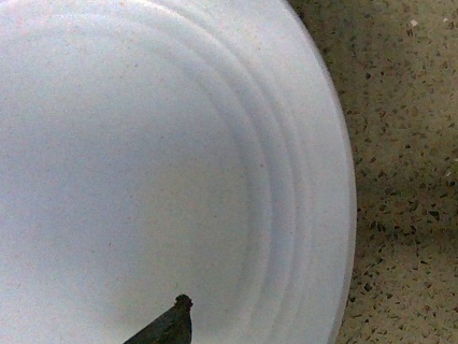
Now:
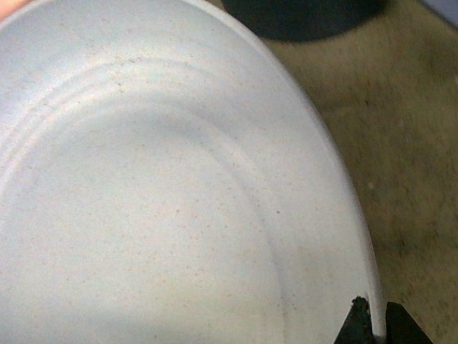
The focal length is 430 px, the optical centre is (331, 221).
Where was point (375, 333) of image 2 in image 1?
on the gripper
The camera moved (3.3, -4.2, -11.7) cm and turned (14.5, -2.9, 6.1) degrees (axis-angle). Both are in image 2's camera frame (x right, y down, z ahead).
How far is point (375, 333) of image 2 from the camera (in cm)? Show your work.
In image 1: it moves with the camera, so can't triangulate
Estimated depth ≈ 8.7 cm
